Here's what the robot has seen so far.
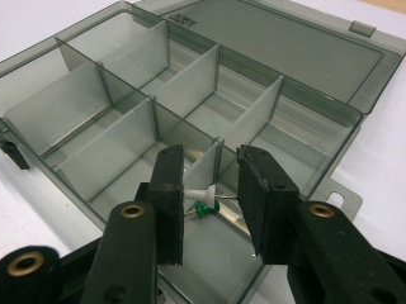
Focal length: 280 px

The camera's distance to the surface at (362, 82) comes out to 22 cm.
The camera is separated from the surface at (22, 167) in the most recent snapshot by 16 cm.
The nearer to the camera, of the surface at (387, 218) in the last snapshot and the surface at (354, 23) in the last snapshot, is the surface at (387, 218) in the last snapshot.
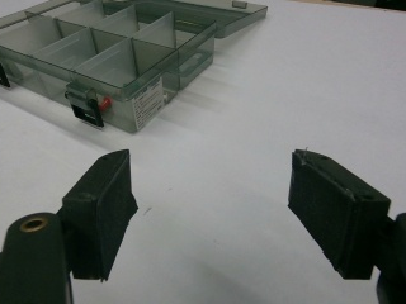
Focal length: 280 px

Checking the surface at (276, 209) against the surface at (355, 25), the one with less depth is the surface at (276, 209).
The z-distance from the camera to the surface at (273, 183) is 18 cm.
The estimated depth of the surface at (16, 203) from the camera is 16 cm.
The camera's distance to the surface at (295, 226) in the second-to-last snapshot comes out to 7 cm.
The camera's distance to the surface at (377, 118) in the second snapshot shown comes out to 22 cm.
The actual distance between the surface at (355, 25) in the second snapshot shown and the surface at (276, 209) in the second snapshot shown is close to 31 cm.
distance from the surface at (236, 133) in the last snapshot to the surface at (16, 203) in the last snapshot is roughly 15 cm
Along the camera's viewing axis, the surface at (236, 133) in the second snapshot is 21 cm out.
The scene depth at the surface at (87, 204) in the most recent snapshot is 7 cm.
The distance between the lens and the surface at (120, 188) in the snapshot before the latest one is 17 cm.
